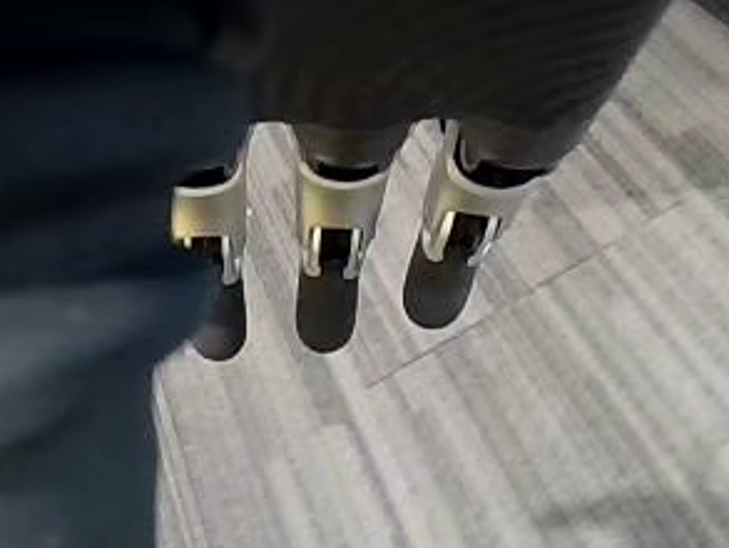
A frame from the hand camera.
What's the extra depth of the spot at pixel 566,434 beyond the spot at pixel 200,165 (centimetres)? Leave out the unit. 52.2
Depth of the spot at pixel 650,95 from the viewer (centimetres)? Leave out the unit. 70.4
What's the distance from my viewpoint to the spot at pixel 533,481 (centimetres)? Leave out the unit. 57.1
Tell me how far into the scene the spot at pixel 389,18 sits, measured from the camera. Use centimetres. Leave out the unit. 7.0
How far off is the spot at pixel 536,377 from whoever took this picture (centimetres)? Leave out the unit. 61.2
